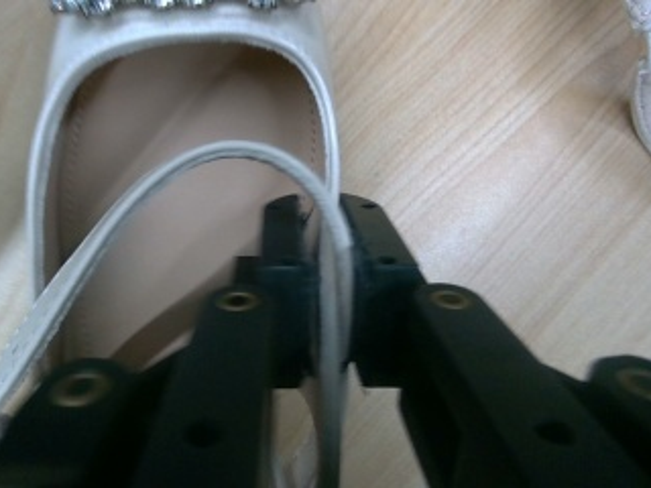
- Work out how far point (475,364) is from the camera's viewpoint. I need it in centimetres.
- 6.3 centimetres
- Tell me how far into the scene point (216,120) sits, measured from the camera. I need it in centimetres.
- 13.1 centimetres
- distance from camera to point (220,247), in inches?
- 5.2 inches
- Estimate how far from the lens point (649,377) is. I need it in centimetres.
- 6.5 centimetres
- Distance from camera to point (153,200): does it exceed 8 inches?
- no
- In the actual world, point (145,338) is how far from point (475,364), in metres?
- 0.091 metres
